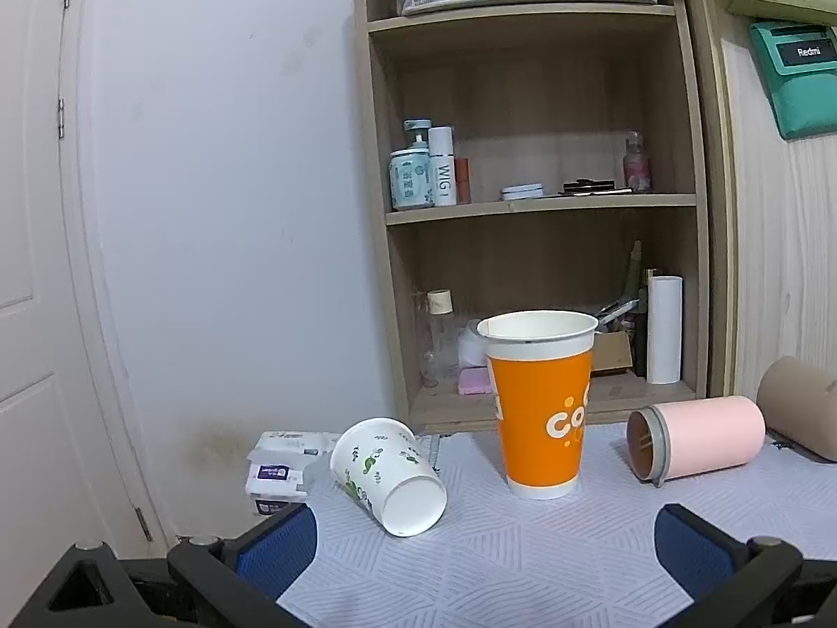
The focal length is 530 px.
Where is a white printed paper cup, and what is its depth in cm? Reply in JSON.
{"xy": [389, 476], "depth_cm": 36.6}
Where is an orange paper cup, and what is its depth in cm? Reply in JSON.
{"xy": [545, 409], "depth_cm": 38.1}
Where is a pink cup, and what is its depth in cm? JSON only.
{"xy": [697, 438], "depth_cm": 39.6}
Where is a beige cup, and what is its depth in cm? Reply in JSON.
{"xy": [814, 409], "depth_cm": 40.1}
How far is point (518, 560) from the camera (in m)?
0.342
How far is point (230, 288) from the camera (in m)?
1.133
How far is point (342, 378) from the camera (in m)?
1.192
